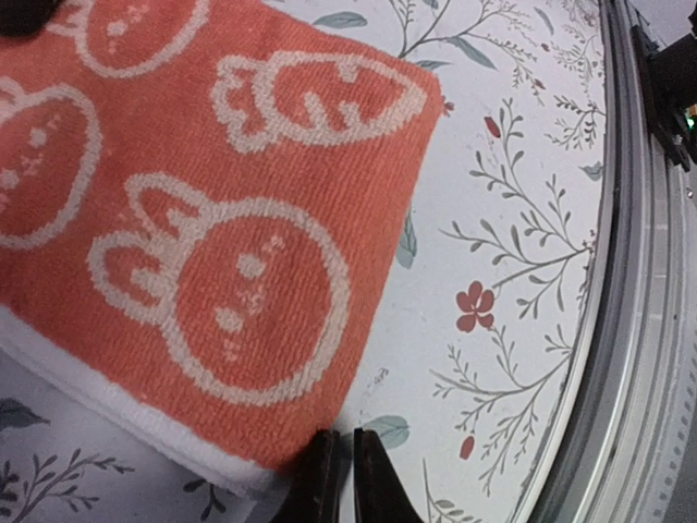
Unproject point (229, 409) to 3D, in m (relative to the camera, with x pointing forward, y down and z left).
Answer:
(0.078, 0.035, 0.027)

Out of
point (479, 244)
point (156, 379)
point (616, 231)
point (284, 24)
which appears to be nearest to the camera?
point (156, 379)

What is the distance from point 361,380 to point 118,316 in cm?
6.9

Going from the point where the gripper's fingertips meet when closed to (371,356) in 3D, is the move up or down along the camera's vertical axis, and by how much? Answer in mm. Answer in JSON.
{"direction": "up", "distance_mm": 22}

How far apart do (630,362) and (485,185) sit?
12.7 centimetres

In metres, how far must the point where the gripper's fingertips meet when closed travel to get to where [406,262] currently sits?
0.059

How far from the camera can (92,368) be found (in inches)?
2.80

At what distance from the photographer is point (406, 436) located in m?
0.106

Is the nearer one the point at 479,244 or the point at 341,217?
the point at 341,217

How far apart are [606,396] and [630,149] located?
17.6 centimetres

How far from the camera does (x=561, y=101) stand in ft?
0.568

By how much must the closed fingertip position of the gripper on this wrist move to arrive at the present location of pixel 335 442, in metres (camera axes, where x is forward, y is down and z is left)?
(0.003, 0.001, 0.003)

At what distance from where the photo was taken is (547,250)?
0.142 metres

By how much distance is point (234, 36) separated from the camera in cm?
9.8

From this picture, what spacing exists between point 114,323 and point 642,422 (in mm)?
245

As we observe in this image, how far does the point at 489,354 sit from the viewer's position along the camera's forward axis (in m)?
0.121

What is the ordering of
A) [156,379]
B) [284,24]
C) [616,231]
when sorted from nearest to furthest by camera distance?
[156,379], [284,24], [616,231]

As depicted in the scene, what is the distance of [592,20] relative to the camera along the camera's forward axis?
9.35 inches

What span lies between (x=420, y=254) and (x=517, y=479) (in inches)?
3.81

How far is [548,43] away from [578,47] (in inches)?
1.82

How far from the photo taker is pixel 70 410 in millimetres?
76

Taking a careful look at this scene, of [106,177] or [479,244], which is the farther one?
[479,244]

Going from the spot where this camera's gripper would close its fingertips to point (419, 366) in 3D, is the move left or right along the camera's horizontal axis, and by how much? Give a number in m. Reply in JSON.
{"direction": "right", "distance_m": 0.023}

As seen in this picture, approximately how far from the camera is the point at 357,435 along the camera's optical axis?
3.42 inches

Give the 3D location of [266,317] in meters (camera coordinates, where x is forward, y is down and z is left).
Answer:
(0.084, 0.014, 0.018)

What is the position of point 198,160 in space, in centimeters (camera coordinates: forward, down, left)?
(9.0, -2.5, 3.8)

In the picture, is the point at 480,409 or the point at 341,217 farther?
the point at 480,409
